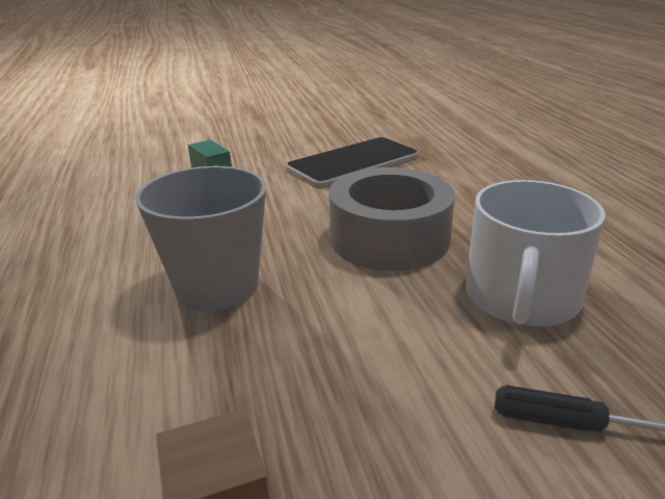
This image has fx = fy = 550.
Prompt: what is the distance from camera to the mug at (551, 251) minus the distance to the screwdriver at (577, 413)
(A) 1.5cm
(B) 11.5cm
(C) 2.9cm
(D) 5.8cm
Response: (D) 5.8cm

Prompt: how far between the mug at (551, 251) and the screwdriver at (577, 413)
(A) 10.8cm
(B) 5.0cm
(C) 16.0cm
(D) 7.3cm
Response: (A) 10.8cm

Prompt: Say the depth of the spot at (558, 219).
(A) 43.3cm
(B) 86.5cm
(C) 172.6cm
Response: (A) 43.3cm

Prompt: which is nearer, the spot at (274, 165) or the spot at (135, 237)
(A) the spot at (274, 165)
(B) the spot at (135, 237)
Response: (B) the spot at (135, 237)

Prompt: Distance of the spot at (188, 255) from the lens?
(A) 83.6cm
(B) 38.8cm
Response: (B) 38.8cm

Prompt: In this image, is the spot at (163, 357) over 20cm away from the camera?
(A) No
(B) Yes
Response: (B) Yes

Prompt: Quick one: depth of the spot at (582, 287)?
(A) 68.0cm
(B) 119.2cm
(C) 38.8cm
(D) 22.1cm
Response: (C) 38.8cm

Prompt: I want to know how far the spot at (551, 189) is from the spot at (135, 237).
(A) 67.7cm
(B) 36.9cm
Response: (B) 36.9cm

